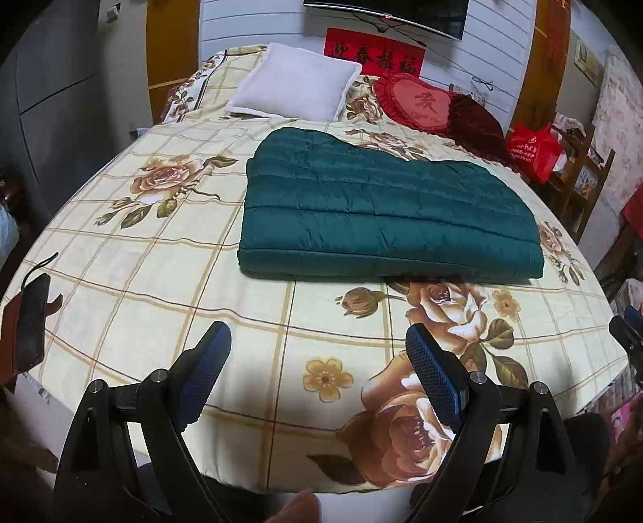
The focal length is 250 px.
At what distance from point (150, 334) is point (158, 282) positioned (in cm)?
7.0

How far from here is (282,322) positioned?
248 mm

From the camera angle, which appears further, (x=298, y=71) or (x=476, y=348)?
(x=298, y=71)

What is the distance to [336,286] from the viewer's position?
28.8 cm

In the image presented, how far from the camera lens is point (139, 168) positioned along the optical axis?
17.27 inches

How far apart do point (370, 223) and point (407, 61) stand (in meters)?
1.18

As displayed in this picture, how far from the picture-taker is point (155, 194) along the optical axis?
0.37 meters

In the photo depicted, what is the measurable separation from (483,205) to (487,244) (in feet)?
0.25

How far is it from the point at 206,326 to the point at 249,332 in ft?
0.14

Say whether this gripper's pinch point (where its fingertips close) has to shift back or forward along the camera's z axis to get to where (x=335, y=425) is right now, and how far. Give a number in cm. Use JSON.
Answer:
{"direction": "forward", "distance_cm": 5.3}

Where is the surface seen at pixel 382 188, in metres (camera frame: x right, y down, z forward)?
(0.075, -0.088, 0.276)

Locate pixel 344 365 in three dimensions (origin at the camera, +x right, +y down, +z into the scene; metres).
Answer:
(0.025, 0.098, 0.223)

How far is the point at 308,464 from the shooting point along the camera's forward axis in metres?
0.16

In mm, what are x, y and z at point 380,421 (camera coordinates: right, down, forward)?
(56, 143, 187)

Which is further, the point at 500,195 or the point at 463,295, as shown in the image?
the point at 500,195

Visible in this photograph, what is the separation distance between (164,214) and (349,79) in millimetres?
842

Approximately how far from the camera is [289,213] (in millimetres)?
255

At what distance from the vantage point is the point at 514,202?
0.32m

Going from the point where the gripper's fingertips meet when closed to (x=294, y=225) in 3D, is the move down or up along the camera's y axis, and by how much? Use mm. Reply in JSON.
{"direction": "up", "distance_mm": 74}

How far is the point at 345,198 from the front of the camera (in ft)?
0.87

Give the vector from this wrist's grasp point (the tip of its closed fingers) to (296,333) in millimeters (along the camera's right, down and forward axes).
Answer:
(-22, 35, 112)

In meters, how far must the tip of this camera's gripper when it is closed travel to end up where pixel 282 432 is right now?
0.12

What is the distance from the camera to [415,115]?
92.7 cm

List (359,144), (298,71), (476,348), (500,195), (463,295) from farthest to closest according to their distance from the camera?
1. (298,71)
2. (359,144)
3. (500,195)
4. (463,295)
5. (476,348)

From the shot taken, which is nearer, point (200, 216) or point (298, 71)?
point (200, 216)

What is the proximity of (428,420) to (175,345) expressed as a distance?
0.837ft

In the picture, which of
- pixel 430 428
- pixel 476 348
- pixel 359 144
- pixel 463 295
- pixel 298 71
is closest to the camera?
pixel 430 428
